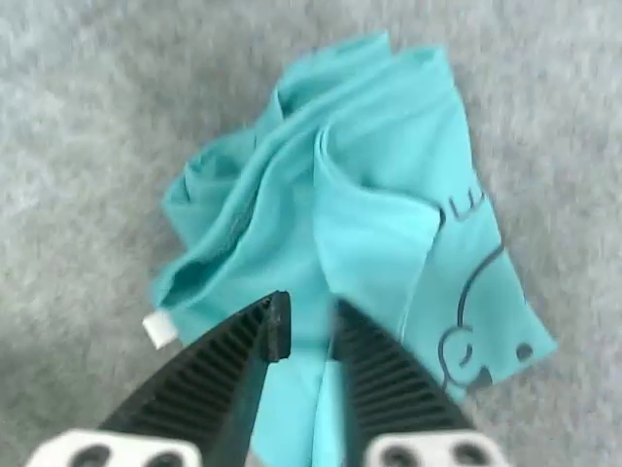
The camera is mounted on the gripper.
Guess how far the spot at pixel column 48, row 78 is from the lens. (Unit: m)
about 0.203 m
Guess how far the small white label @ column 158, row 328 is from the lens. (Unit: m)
about 0.221 m
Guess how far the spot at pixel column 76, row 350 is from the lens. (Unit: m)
about 0.221 m
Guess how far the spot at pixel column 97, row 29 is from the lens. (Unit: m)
about 0.201 m
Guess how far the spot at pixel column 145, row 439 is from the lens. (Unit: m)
about 0.076 m
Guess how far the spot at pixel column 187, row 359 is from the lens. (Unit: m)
about 0.099 m
